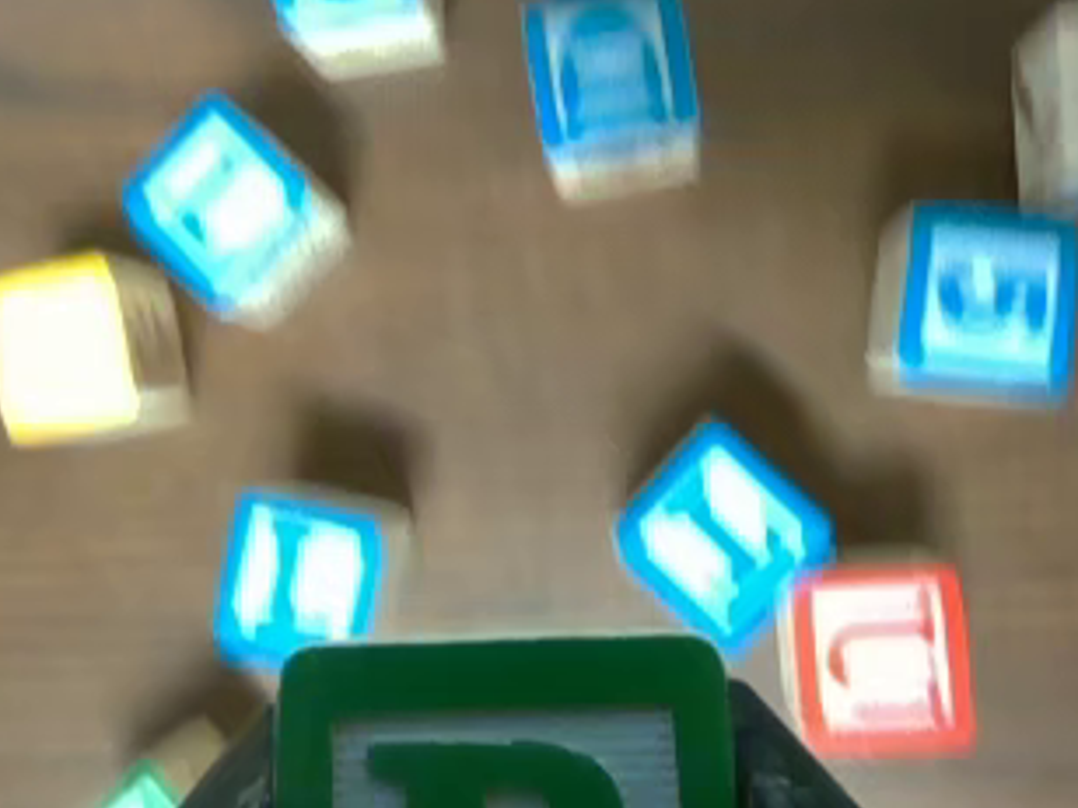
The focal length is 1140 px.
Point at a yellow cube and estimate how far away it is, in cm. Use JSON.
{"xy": [78, 313], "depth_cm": 23.2}
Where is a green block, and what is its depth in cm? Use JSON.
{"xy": [505, 771], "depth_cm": 7.6}
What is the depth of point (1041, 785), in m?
0.228
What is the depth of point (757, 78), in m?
0.242
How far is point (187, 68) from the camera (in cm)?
26.2
